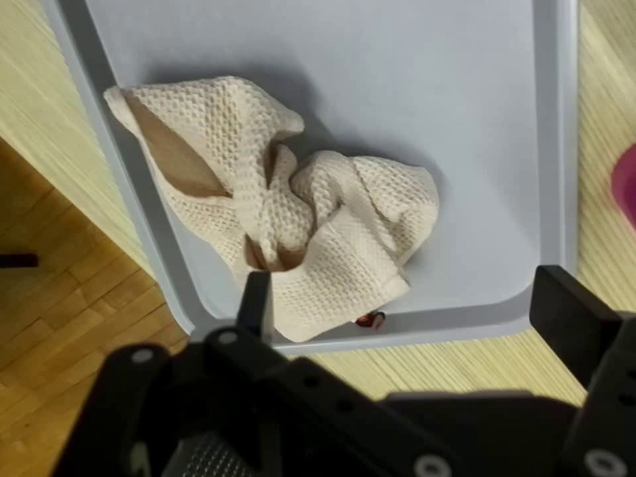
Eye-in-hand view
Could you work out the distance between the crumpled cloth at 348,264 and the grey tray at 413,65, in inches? 5.1 inches.
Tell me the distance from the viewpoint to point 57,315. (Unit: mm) 1422 millimeters.
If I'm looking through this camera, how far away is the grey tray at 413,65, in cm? 29.9 centimeters.
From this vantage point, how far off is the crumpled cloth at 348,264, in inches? 12.2 inches.
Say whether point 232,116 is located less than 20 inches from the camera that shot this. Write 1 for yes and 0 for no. 1
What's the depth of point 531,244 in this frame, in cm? 34.4 centimeters.
